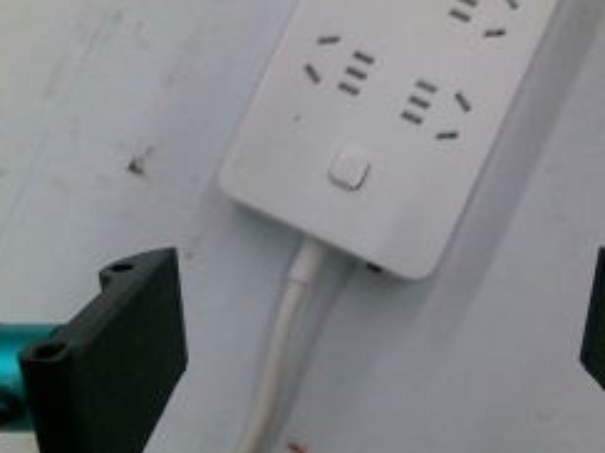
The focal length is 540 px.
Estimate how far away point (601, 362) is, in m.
0.105
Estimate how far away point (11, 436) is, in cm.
22.0
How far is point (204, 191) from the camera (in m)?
0.223
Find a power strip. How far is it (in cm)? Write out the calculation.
Position in the image: (395, 112)
Opposite edges: (283, 35), (497, 133)
Span in the image = √((497 - 283)² + (133 - 35)²) = 235 px
Actual span ≈ 8.7 cm
Distance = focal length · actual span / span in the image = 540 · 8.7 / 235 = 20.0 cm
